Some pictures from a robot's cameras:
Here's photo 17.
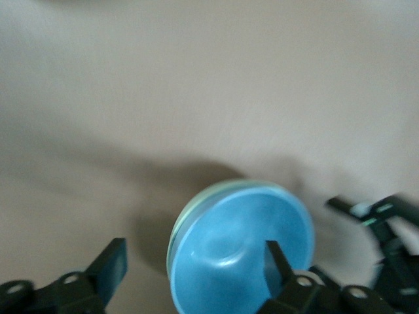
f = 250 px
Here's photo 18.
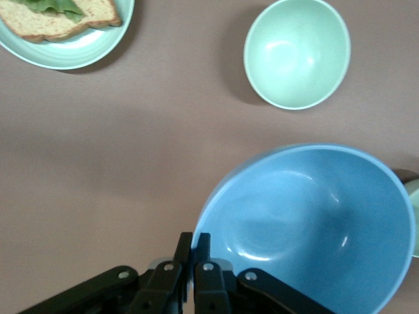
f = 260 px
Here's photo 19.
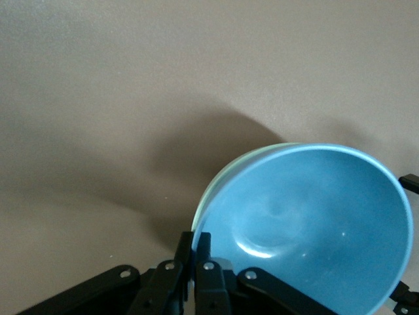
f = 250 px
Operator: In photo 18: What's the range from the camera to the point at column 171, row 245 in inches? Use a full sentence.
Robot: The camera is separated from the point at column 171, row 245 by 17.0 inches.
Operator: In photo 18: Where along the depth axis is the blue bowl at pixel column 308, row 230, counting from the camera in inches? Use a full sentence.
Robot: The camera sees the blue bowl at pixel column 308, row 230 at a depth of 7.7 inches.
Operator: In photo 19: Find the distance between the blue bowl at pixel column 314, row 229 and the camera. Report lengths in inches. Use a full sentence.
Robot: The estimated depth of the blue bowl at pixel column 314, row 229 from the camera is 7.7 inches.
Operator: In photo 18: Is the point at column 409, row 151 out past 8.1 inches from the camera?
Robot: Yep.
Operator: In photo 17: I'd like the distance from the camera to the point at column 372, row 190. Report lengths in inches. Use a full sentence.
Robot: The depth of the point at column 372, row 190 is 12.2 inches.
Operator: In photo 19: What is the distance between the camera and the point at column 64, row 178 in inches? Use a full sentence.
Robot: Measured from the camera, the point at column 64, row 178 is 7.4 inches away.
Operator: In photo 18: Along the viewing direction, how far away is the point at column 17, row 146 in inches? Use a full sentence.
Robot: The z-distance from the camera to the point at column 17, row 146 is 15.0 inches.
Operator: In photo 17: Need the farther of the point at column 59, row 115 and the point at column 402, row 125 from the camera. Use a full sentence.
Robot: Between the point at column 402, row 125 and the point at column 59, row 115, the one that lies farther from the camera is the point at column 402, row 125.
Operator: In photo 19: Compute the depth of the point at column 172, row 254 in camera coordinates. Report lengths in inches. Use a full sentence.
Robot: The distance between the camera and the point at column 172, row 254 comes out to 8.8 inches.
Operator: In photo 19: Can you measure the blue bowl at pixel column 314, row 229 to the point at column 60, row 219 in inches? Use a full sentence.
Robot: Measured point to point, the blue bowl at pixel column 314, row 229 and the point at column 60, row 219 are 7.8 inches apart.
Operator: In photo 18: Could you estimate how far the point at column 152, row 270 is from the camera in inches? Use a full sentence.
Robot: Looking through the camera, the point at column 152, row 270 is about 4.8 inches away.
